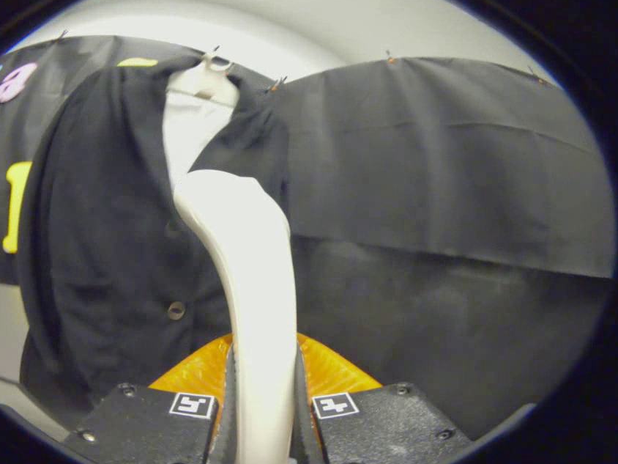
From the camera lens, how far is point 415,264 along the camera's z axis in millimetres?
517

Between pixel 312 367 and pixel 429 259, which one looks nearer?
pixel 312 367

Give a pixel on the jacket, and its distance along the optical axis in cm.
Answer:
(110, 251), 18.4 cm

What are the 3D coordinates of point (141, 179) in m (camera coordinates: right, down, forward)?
(-0.178, -0.069, 0.203)

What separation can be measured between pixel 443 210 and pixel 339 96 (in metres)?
0.511

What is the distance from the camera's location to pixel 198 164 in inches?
10.12

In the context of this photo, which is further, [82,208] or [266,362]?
[82,208]

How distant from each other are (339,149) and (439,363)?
71.1 centimetres

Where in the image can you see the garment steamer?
(245, 281)

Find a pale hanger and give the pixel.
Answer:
(206, 79)

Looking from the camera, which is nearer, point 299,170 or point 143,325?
point 143,325

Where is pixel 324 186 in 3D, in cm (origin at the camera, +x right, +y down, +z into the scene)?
(4.7, -14.6, 65.6)

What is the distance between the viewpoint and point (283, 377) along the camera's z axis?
0.295ft

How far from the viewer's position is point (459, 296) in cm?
44.7

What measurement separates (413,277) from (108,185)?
1.970 ft

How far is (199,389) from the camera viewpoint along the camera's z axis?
6.6cm

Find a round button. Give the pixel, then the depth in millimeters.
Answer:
(176, 311), 245 millimeters

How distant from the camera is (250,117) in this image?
1.048ft

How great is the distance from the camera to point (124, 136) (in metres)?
0.182

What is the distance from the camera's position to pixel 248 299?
0.107m

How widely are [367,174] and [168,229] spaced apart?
498 mm
